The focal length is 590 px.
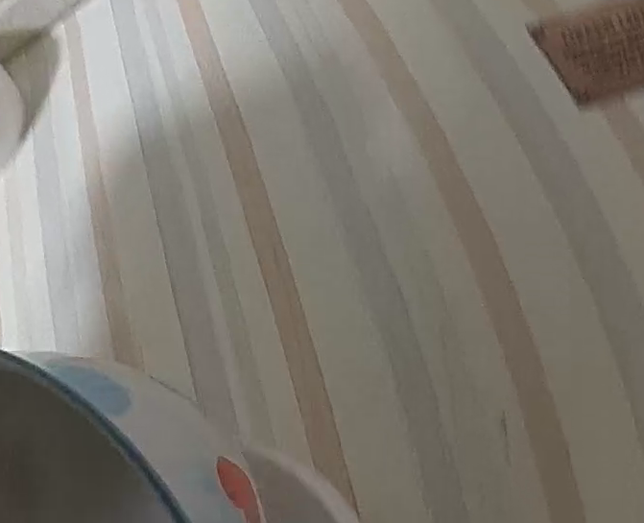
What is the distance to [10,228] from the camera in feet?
1.069

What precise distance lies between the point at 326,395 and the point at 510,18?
18.4 cm

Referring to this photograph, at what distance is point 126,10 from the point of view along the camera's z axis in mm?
344

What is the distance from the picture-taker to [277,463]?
0.217 meters

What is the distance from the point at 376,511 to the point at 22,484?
12.6 cm

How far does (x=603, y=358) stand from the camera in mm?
188

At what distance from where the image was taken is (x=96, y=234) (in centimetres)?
29.3

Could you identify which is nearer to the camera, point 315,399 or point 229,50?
point 315,399

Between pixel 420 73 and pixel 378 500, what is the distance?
17.6 cm

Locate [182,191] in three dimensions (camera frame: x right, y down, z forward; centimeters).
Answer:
(-6.5, -3.5, 27.8)

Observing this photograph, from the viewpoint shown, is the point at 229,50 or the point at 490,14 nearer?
the point at 490,14

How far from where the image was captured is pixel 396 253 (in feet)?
0.748

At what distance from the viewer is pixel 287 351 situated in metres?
0.233

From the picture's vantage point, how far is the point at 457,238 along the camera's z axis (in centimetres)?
22.1

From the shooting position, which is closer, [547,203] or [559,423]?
[559,423]

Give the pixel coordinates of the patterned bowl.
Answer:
[61,522]

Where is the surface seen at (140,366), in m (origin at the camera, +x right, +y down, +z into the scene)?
(-0.082, 0.046, 0.257)

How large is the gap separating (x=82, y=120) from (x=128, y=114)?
1.48 inches
